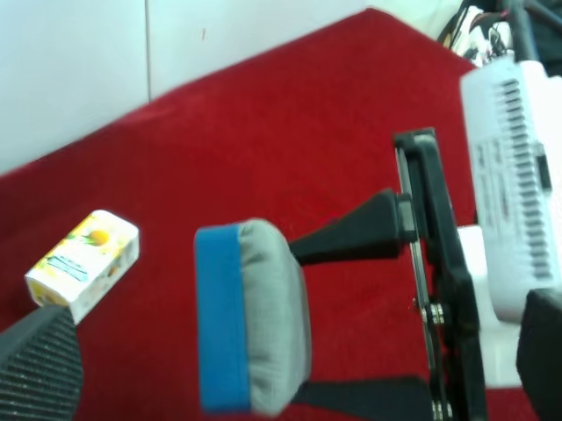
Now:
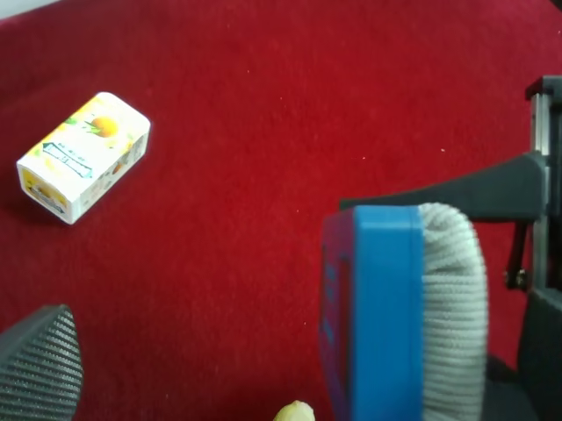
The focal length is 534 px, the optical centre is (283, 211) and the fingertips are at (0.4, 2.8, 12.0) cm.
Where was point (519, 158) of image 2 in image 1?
[376, 196]
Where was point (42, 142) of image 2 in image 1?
[46, 257]
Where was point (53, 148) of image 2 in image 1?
[55, 260]
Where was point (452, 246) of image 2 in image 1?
[256, 244]
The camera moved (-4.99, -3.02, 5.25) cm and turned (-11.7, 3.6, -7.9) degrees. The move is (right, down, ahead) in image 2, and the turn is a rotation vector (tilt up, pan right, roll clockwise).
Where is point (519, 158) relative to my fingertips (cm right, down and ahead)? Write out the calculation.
In image 1: (376, 196)
Lens distortion: small
Corrected for the turn = (376, 196) rotated by (11.7, -3.6, 7.9) degrees = (352, 97)
Shift in x = 352 - 519 = -167 px
Pixels from centre = 352 - 283 = 69 px
Depth = (focal length * move right - pixels from centre * move ahead) / shift = (534 * (-4.99) - 69 * 5.25) / (-167) = (-2664.66 - 362.25) / (-167) = -3026.91 / (-167) = 18.1 cm
Right of the camera = (x - centre x) * depth / focal length = (519 - 283) * 18.1 / 534 = 8.0 cm
Down from the camera = (y - centre y) * depth / focal length = (158 - 211) * 18.1 / 534 = -1.8 cm
From the fingertips = (right, down, depth) - fingertips = (8.0, -1.8, 18.1) - (0.4, 2.8, 12.0) = (7.6, -4.6, 6.1) cm
Is that point where the fingertips would close? no
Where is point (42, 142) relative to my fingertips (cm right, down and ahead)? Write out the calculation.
In image 1: (46, 257)
Lens distortion: small
Corrected for the turn = (46, 257) rotated by (11.7, -3.6, 7.9) degrees = (5, 111)
Shift in x = 5 - 42 = -37 px
Pixels from centre = 5 - 283 = -278 px
Depth = (focal length * move right - pixels from centre * move ahead) / shift = (534 * (-4.99) - (-278) * 5.25) / (-37) = (-2664.66 - (-1459.5)) / (-37) = -1205.16 / (-37) = 32.6 cm
Right of the camera = (x - centre x) * depth / focal length = (42 - 283) * 32.6 / 534 = -14.7 cm
Down from the camera = (y - centre y) * depth / focal length = (142 - 211) * 32.6 / 534 = -4.2 cm
From the fingertips = (right, down, depth) - fingertips = (-14.7, -4.2, 32.6) - (0.4, 2.8, 12.0) = (-15.1, -7.0, 20.6) cm
Is that point where the fingertips would close? no
